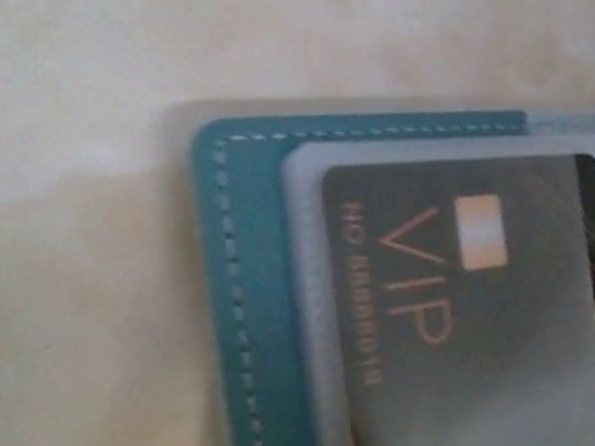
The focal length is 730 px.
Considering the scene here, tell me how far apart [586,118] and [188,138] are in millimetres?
77

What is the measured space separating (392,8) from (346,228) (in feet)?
0.14

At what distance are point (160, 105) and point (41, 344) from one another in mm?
35

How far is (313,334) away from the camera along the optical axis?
98mm

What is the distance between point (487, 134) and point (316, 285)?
0.04 metres

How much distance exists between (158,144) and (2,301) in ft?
0.09

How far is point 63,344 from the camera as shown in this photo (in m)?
0.09

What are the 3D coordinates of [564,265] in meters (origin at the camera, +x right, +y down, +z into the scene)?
(0.044, 0.007, 0.115)

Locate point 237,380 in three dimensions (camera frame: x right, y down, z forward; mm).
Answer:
(-8, 21, 96)

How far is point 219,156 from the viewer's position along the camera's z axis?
99 mm

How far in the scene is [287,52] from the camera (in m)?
0.11

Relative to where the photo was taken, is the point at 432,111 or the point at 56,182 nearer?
the point at 56,182

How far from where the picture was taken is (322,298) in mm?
98

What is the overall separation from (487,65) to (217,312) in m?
0.07

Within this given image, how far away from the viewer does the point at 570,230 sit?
0.385 ft

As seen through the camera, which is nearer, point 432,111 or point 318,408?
point 318,408

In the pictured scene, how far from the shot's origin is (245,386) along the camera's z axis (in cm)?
9.6

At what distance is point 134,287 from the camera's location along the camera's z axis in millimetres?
98

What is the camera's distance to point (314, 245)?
9.9 centimetres

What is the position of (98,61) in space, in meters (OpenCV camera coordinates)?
(-0.026, -0.021, 0.100)
